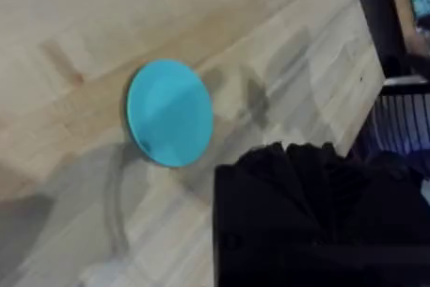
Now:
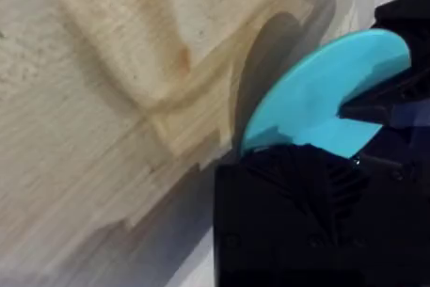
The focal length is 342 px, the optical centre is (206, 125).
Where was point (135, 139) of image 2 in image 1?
[53, 108]
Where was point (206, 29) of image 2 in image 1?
[92, 66]
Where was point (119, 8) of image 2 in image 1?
[38, 56]
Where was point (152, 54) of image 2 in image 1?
[58, 74]
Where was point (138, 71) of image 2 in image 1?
[51, 80]
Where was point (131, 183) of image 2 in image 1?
[53, 128]
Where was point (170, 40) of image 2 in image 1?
[69, 69]
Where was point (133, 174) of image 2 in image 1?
[54, 124]
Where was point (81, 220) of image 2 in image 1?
[26, 136]
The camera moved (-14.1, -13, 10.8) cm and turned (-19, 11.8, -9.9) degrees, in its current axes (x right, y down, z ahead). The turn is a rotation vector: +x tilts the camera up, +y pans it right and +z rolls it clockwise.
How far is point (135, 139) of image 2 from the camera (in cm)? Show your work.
In image 1: (53, 108)
Lens distortion: small
Corrected for the turn = (53, 108) rotated by (19, -11.8, 9.9) degrees = (-45, -64)
Parallax in y = -64 − 139 = -203 px
Pixels from centre = -64 − 125 = -189 px
Depth = (focal length × move down − pixels from centre × move ahead) ÷ parallax = (342 × (-13) − (-189) × 10.8) ÷ (-203) = (-4446 − (-2041.2)) ÷ (-203) = -2404.8 ÷ (-203) = 11.8 cm
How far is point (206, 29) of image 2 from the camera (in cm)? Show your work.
In image 1: (92, 66)
Lens distortion: small
Corrected for the turn = (92, 66) rotated by (19, -11.8, 9.9) degrees = (9, -109)
Parallax in x = 9 − 206 = -197 px
Pixels from centre = 9 − 206 = -197 px
Depth = (focal length × move right − pixels from centre × move ahead) ÷ parallax = (342 × (-14.1) − (-197) × 10.8) ÷ (-197) = (-4822.2 − (-2127.6)) ÷ (-197) = -2694.6 ÷ (-197) = 13.7 cm
